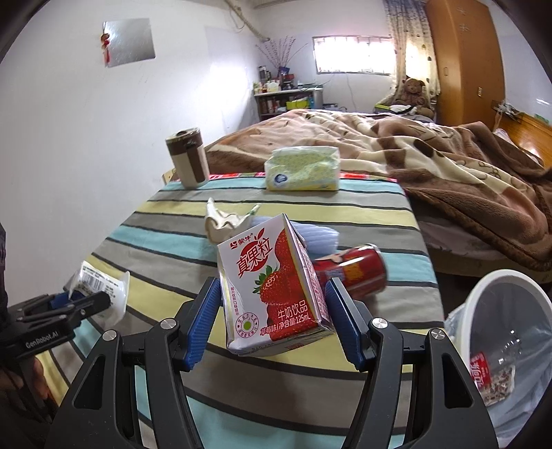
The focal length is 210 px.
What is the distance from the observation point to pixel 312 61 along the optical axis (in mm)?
1958

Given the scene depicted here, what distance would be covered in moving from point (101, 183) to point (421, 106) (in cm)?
290.0

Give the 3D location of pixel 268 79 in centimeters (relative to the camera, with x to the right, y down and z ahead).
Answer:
(-2.7, -184.6, 216.3)

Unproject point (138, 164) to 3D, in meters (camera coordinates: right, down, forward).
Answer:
(-0.843, -0.410, 1.122)

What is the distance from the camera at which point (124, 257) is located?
30.6cm

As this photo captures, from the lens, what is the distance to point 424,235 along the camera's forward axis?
405mm

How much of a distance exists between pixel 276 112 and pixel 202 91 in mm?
1005

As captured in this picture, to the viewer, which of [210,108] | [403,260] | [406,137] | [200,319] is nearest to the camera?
[200,319]

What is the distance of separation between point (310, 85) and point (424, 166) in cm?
225.2

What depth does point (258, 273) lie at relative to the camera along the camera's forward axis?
4.36 inches

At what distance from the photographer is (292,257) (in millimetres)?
106

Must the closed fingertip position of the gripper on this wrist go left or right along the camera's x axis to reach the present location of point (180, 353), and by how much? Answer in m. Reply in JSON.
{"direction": "left", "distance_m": 0.034}

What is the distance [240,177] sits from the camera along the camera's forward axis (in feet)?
1.58

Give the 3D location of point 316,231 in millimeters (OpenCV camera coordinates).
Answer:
(54, 2, 247)

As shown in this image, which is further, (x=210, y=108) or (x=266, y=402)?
(x=210, y=108)

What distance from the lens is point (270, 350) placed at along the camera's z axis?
3.80 inches

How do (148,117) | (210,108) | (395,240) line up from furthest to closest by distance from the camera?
(210,108), (148,117), (395,240)

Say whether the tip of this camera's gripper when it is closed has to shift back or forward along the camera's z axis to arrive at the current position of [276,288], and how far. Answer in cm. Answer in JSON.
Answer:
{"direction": "back", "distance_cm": 2.7}

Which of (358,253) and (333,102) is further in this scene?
(333,102)

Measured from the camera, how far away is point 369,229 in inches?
10.78

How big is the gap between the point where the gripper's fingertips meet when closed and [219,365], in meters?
0.10

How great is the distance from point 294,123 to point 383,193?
0.90 meters

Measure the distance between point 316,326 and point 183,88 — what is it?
5.805 ft

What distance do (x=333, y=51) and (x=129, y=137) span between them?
2.37m

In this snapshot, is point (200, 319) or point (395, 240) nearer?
point (200, 319)

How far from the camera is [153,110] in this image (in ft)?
3.64

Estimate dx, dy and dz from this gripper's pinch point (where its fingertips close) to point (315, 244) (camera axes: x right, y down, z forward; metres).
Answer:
(0.051, -0.019, 0.113)
